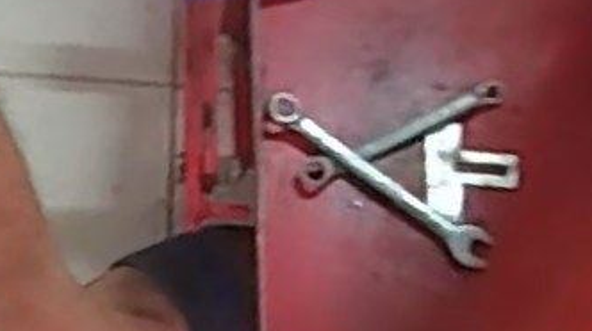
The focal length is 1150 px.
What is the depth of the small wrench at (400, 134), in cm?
66.9
